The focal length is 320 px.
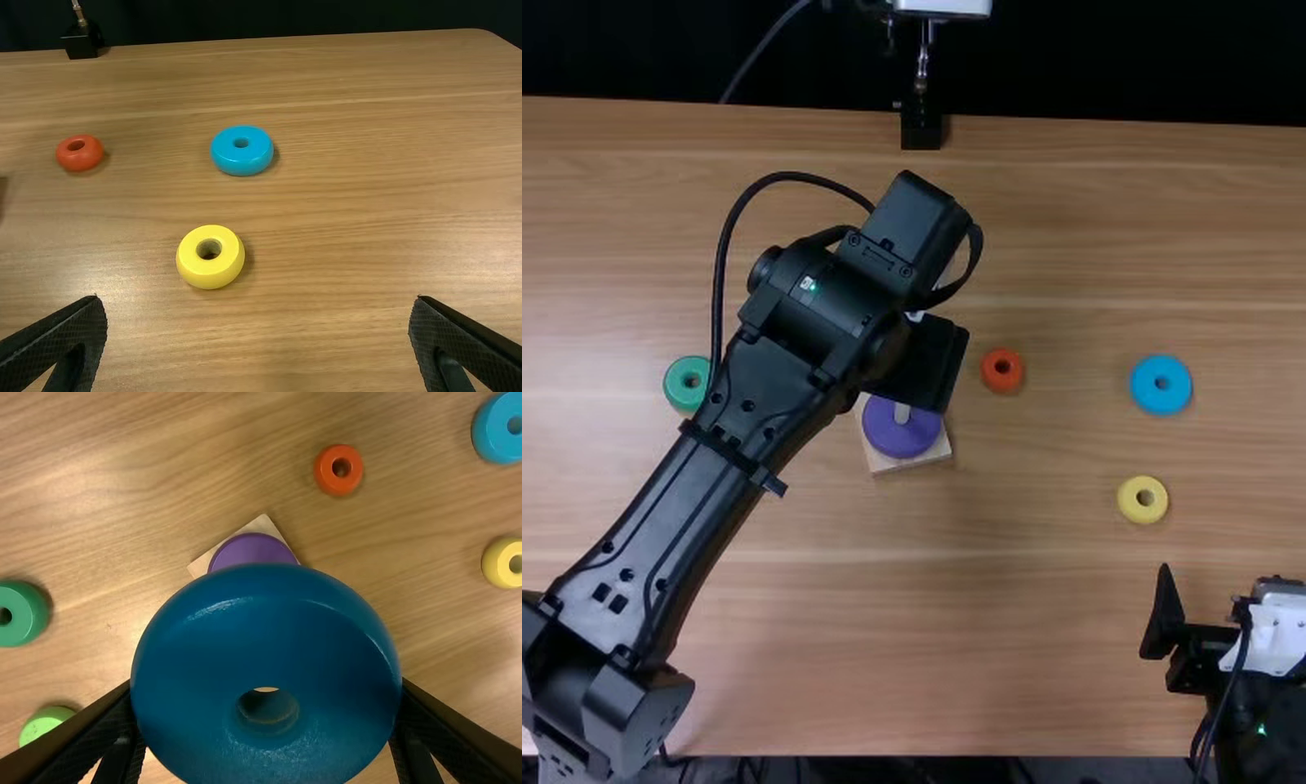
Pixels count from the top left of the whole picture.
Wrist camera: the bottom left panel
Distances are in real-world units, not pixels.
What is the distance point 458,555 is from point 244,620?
0.32 meters

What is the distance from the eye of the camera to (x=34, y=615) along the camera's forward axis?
269mm

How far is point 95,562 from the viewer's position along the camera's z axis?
0.29m

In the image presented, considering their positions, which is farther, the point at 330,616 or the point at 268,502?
the point at 268,502

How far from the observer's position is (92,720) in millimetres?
64

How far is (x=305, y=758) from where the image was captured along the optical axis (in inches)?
3.04

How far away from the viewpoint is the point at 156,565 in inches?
11.46

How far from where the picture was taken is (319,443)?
291mm

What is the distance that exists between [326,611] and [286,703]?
0.109 feet

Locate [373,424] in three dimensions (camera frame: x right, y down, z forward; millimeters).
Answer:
(102, -151, 294)

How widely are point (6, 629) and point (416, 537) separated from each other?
379mm

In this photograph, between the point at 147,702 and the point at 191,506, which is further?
the point at 191,506

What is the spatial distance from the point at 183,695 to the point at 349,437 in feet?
0.96

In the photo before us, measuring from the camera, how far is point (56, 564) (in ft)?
0.93

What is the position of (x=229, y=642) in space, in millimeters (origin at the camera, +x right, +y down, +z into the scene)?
(-7, 12, 66)

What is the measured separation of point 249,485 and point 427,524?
0.578 feet

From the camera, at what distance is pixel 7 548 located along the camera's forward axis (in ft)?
0.91

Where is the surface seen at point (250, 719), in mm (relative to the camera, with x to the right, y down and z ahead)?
(-3, 34, 82)

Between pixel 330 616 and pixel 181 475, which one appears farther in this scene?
pixel 181 475

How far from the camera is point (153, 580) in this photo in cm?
29.2
